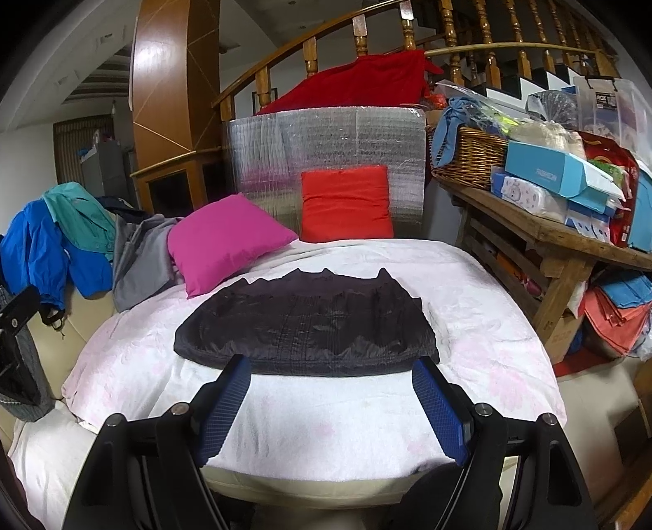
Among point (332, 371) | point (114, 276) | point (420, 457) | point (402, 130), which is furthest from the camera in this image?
point (402, 130)

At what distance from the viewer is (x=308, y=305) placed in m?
0.539

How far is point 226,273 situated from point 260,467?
57.4cm

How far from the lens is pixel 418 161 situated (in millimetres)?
1084

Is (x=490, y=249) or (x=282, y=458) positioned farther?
(x=490, y=249)

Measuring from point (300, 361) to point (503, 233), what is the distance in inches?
39.74

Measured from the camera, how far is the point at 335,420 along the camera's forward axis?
353mm

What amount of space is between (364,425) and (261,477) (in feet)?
0.629

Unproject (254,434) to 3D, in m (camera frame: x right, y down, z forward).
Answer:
(-0.120, 0.275, 0.335)

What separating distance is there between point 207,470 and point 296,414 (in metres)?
0.199

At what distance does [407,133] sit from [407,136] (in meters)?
0.014

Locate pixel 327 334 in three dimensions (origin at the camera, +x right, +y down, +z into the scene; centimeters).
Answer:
(0.3, 12.5, 44.8)

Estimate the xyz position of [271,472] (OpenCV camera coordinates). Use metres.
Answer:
(-0.085, 0.313, 0.283)

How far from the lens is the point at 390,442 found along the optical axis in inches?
12.22

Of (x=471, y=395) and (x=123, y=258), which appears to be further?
(x=123, y=258)

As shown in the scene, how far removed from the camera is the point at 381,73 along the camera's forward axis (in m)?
0.927

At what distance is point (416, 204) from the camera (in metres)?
1.194

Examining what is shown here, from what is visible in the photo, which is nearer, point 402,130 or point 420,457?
point 420,457

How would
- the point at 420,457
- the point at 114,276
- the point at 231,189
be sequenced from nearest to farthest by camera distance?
the point at 420,457, the point at 114,276, the point at 231,189

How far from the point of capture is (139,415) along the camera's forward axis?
13.24 inches

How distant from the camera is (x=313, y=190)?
1.147m

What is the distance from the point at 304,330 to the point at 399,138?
3.314ft

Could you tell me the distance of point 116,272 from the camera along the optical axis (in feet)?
2.210
